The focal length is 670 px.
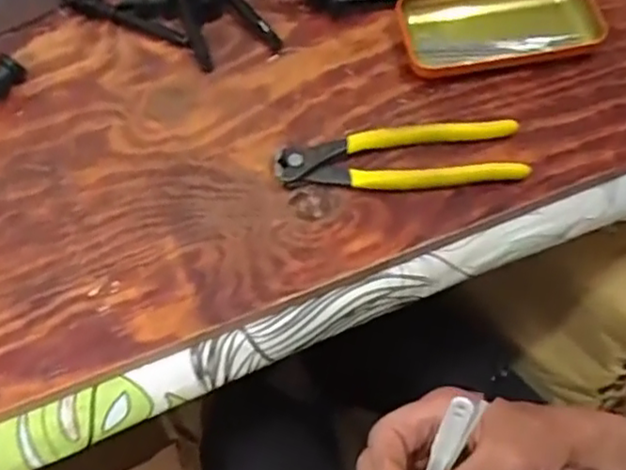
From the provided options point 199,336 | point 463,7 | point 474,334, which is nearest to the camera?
point 199,336

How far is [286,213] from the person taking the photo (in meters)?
0.45

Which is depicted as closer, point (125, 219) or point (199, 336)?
point (199, 336)

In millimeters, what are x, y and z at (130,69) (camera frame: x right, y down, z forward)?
(-146, -132, 531)

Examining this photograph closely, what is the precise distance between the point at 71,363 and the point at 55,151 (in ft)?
0.55

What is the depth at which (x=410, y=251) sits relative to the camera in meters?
0.43

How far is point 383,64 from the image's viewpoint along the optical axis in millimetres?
506

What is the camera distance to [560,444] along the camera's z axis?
0.40 meters

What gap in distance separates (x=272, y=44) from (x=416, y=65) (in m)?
0.12

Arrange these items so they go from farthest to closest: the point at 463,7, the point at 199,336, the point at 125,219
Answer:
1. the point at 463,7
2. the point at 125,219
3. the point at 199,336

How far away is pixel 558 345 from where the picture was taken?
68.9 cm

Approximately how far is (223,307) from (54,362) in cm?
10.6

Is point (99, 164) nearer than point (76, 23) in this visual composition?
Yes

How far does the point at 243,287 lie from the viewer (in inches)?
16.77

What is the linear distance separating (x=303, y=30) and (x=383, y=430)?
319 mm

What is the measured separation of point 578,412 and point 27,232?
1.213 feet

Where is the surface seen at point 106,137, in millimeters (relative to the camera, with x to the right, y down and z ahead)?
(-151, -71, 489)

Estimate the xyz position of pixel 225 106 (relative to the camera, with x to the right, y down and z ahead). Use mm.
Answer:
(-66, -96, 498)

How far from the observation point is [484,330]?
725mm

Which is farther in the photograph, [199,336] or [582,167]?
[582,167]

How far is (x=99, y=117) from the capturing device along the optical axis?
1.639 ft

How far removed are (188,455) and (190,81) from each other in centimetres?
47.1

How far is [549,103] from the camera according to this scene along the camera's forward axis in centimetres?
48.5
